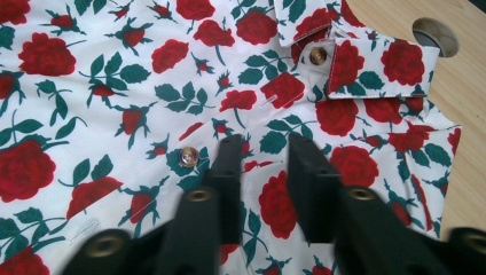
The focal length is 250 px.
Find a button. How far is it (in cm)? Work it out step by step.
Pixel: (188, 156)
Edge pixels: (189, 147), (189, 167)
Size in pixels = 167 − 147 = 20 px
Actual size ≈ 1.3 cm
Distance = focal length × actual size / size in pixels = 250 × 1.3 / 20 = 16.2 cm
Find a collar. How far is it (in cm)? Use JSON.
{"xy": [355, 63], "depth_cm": 17.7}
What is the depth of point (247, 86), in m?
0.188
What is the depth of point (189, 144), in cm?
16.5
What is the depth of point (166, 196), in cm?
15.0
